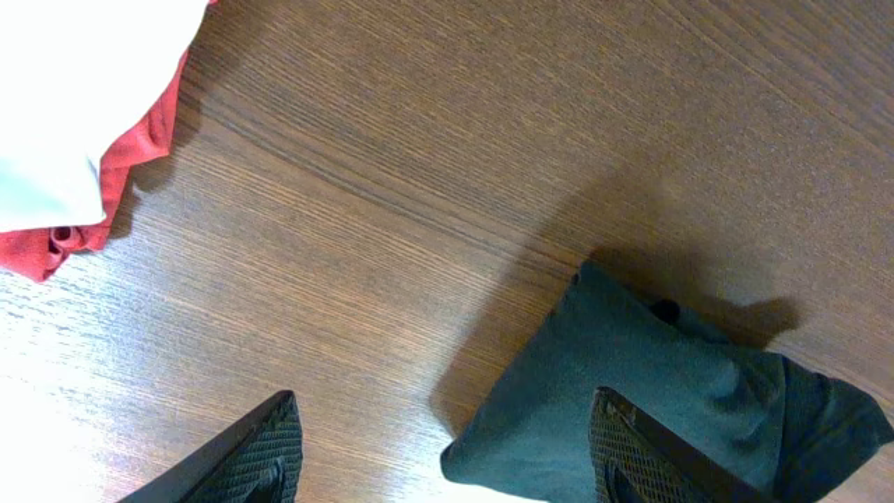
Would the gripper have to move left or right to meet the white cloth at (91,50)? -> Left
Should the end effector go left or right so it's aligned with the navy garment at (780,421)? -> Right
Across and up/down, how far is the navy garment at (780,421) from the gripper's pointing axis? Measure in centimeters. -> Right by 21.7 cm, then down by 15.6 cm
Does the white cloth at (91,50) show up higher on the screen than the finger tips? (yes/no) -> Yes
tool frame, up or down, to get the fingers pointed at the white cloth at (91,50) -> Up
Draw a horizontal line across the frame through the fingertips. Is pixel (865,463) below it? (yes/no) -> Yes
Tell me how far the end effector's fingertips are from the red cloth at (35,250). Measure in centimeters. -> 24.8 cm
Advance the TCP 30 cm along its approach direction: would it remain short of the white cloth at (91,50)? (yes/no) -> No
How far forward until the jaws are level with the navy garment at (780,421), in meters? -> 0.145 m
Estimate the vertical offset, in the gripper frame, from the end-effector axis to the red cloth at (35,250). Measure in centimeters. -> Down by 2.7 cm
